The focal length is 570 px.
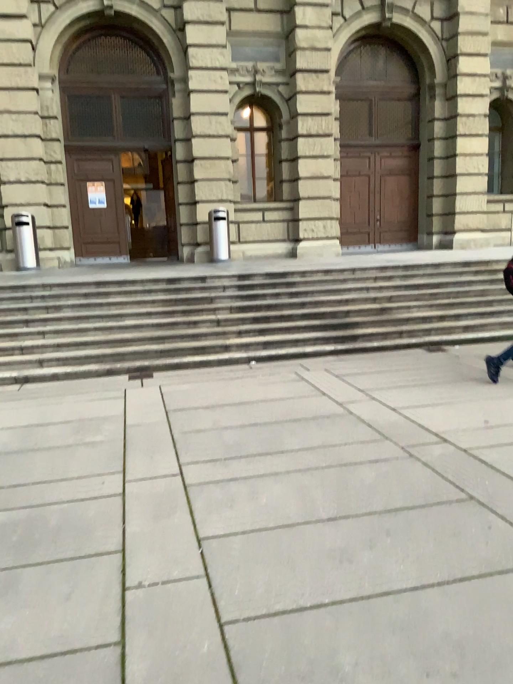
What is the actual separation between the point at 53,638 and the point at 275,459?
2.07 meters

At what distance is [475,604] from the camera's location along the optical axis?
7.96 ft

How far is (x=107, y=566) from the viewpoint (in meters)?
2.81

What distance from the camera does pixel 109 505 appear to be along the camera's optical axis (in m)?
3.49

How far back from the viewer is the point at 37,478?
3971 mm

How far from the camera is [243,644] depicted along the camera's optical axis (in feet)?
7.33

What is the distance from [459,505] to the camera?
3.31 metres

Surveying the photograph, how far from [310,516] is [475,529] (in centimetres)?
89

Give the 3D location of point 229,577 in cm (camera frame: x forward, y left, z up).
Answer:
(268, 12, -115)

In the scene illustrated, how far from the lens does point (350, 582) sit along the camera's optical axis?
2.61 metres

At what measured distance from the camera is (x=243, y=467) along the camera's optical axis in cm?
398

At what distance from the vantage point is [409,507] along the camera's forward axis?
3.30 meters

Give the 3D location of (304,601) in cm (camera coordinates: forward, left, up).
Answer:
(248, -22, -117)

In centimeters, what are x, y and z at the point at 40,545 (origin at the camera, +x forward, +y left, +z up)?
(306, 116, -114)

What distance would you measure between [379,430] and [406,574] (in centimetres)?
205
